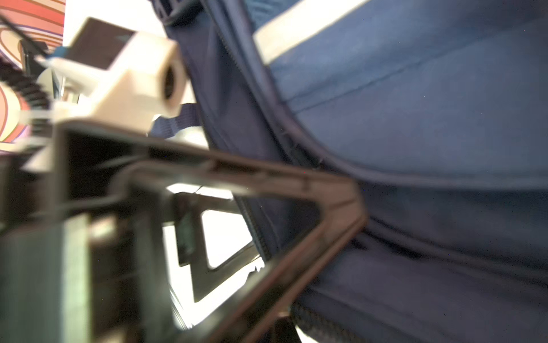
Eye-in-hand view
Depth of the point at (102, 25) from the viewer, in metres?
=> roughly 0.100m
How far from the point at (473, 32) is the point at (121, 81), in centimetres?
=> roughly 12.9cm
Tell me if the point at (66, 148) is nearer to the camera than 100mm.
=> yes
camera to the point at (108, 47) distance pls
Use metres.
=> roughly 0.097m
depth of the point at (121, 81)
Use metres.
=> roughly 0.094m
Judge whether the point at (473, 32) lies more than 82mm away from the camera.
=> no
